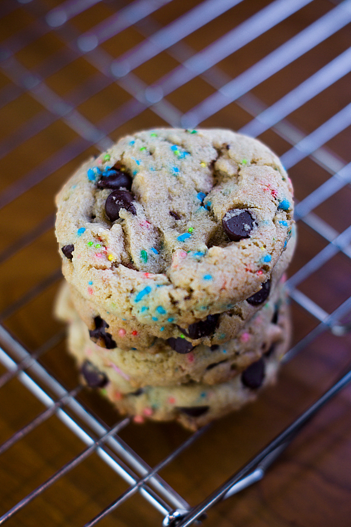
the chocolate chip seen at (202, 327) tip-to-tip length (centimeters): 1.0
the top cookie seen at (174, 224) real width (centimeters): 6.7
